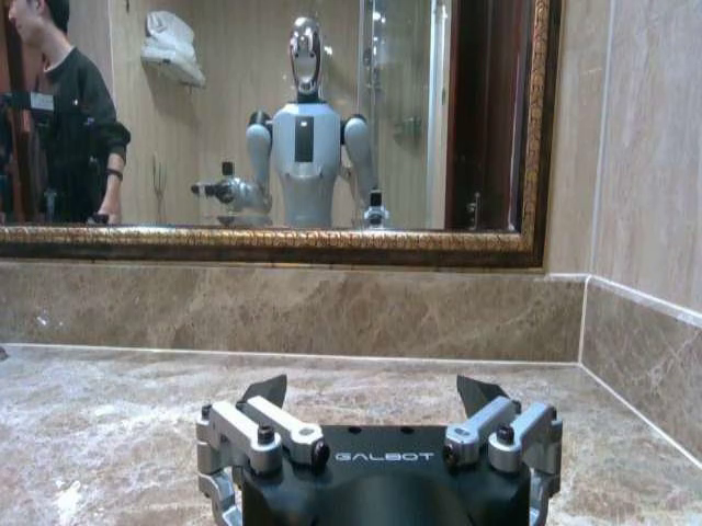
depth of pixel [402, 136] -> Close to 2955 mm.
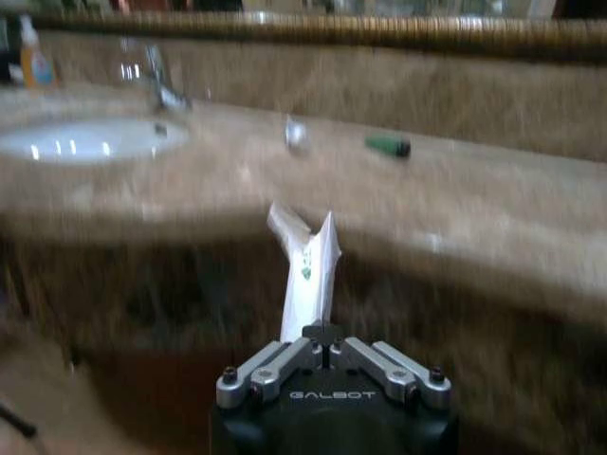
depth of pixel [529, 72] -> Close to 586 mm.
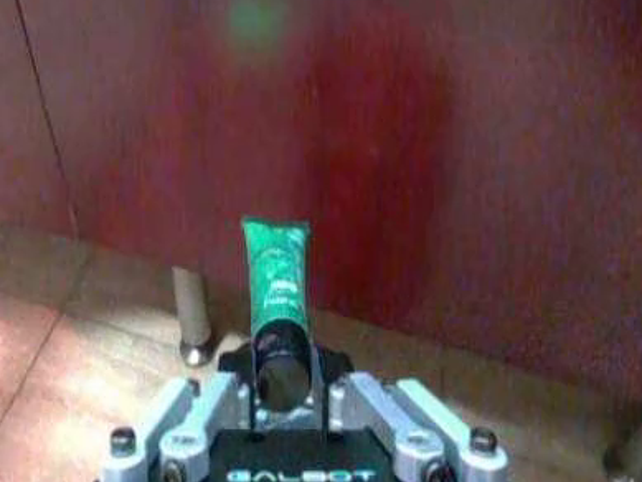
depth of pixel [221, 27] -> Close to 473 mm.
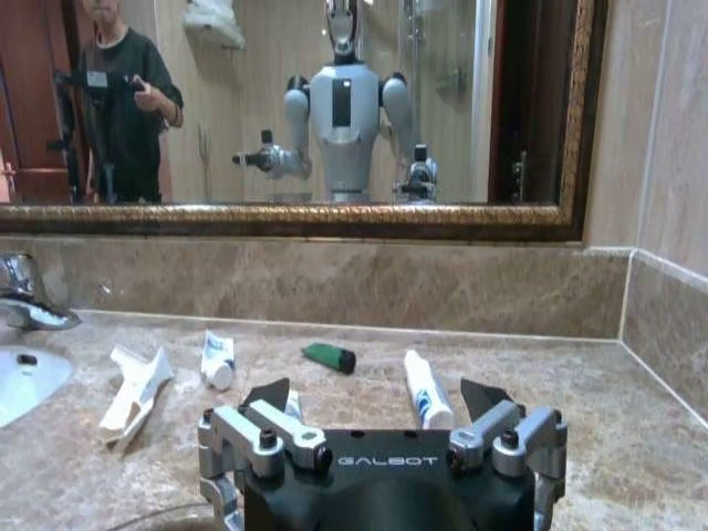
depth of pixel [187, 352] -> Close to 623 mm.
